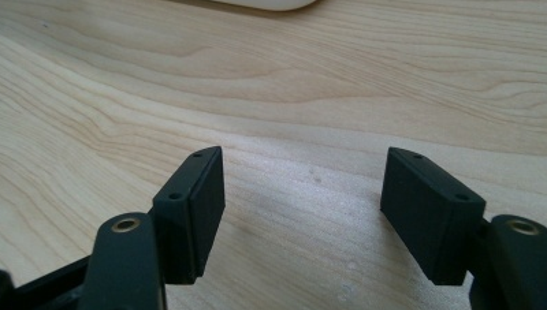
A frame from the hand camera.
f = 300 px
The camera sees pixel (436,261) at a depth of 7.0 cm.
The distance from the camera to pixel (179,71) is 16.7 cm.
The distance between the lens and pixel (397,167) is 8.6 cm.
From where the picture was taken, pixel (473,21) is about 15.3 cm away.
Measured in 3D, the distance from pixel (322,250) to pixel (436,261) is 4.0 cm.
